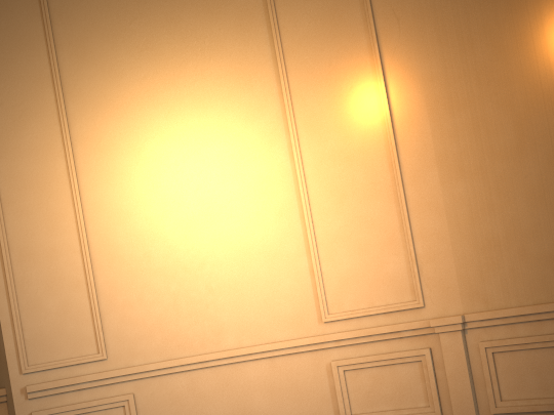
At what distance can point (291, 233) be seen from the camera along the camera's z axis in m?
6.13

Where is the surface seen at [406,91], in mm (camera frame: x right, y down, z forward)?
(817, -726, 5796)

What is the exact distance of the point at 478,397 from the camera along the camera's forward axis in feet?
18.2

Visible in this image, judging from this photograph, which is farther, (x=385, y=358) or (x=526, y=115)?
(x=385, y=358)

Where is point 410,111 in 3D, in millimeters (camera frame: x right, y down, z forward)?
(843, -603, 5783)

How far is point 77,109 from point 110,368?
181 centimetres

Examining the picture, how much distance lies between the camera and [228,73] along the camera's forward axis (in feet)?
20.7

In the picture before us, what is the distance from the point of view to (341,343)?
5.96 meters

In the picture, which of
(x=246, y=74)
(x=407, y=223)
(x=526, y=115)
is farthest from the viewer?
(x=246, y=74)

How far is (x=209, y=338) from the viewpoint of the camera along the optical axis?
6199 millimetres

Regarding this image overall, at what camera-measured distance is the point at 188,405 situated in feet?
20.2

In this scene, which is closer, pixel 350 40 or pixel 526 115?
pixel 526 115

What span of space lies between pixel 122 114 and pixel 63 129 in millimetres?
420

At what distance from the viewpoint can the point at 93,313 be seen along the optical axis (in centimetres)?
619

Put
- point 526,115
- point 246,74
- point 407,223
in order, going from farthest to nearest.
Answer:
point 246,74 → point 407,223 → point 526,115

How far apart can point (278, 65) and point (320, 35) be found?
34cm

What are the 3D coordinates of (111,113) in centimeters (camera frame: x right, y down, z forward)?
(-115, -65, 637)

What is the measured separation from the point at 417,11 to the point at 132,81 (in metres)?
2.00

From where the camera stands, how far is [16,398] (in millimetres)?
6030

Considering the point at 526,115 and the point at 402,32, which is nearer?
the point at 526,115

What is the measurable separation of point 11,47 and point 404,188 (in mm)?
2859

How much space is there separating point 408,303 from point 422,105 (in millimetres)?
1255

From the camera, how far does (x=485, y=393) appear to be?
5.52 m
